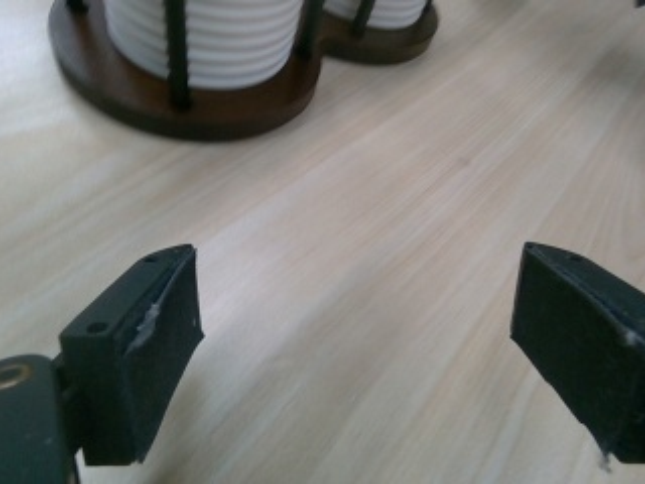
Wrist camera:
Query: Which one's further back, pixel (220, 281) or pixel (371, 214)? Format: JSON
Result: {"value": "pixel (371, 214)"}
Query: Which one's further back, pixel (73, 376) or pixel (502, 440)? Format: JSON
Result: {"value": "pixel (502, 440)"}
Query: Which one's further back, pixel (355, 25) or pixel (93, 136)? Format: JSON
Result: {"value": "pixel (355, 25)"}
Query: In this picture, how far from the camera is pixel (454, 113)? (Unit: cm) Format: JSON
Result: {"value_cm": 21.6}
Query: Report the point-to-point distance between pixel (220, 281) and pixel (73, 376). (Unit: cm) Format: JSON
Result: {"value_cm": 6.9}
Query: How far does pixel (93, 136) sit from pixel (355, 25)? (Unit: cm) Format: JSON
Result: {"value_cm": 12.8}
